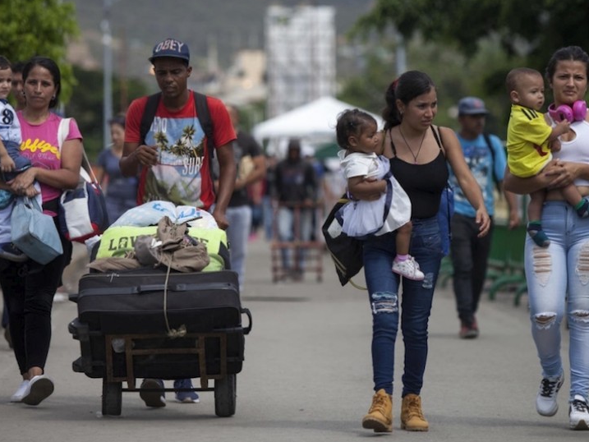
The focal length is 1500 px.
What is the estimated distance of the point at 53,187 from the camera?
847cm

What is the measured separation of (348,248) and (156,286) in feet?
3.30

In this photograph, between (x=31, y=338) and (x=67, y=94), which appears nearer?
(x=31, y=338)

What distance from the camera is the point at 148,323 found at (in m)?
7.39

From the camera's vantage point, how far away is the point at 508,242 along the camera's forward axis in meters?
17.9

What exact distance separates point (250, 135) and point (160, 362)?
8.93 metres

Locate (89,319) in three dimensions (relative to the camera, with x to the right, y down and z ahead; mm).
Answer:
(-1012, 484, 7408)

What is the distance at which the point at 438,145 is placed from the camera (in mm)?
7654

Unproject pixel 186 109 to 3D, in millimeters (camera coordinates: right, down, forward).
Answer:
(-590, -611, 8239)

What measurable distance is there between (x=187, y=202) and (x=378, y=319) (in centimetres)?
143

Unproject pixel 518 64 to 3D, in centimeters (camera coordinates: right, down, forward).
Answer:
(415, -290, 2775)

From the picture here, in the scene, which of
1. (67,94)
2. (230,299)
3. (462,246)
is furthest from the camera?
(67,94)

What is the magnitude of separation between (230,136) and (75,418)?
1.75 meters

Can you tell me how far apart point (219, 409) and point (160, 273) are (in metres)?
0.90

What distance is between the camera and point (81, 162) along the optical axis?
8.64 meters

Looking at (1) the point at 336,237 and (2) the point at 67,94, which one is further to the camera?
(2) the point at 67,94

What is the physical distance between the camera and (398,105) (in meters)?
7.60

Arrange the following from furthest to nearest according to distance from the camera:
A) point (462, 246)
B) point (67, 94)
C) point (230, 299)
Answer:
point (67, 94) > point (462, 246) > point (230, 299)

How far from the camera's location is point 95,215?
8447mm

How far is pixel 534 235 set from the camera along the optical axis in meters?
7.56

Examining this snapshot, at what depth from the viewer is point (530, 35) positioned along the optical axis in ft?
84.7

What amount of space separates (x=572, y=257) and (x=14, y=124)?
3183 mm
